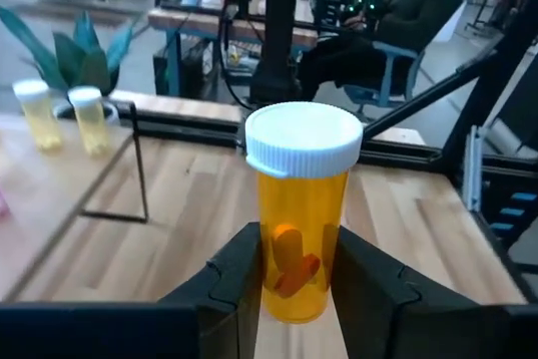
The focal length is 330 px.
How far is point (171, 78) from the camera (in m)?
1.71
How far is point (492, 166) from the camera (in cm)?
65.4
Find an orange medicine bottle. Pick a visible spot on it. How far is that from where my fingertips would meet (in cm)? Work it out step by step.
Where the fingertips would meet: pixel (300, 240), depth ≈ 11.0 cm
Orange medicine bottle: pixel (303, 134), depth ≈ 7.6 cm
Forward = object depth - fingertip depth = 7.6 - 11.0 = -3.4 cm
Right of the fingertips ≈ -0.3 cm
Down from the fingertips ≈ -3.0 cm
Distance = √(forward² + right² + down²) = √((-3.4)² + (-0.3)² + (-3.0)²) = 4.5 cm
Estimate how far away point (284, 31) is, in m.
0.50
